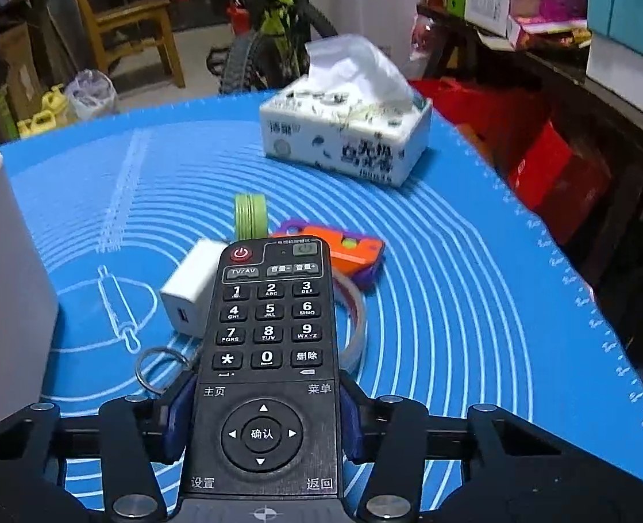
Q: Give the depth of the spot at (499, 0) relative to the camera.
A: 0.738 metres
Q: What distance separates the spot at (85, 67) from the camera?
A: 1.658 metres
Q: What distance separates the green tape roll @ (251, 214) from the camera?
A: 0.254 metres
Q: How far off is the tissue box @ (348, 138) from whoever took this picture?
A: 0.339 metres
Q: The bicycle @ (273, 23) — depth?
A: 0.855 metres
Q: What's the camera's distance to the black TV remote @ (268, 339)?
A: 0.118 metres
